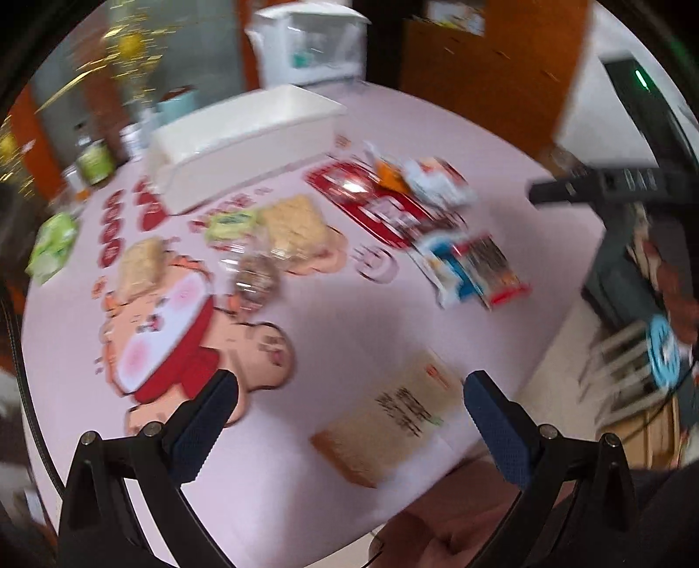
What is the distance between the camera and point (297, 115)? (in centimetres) Around 49cm.
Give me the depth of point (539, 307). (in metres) Around 0.26m.
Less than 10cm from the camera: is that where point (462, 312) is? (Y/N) N.
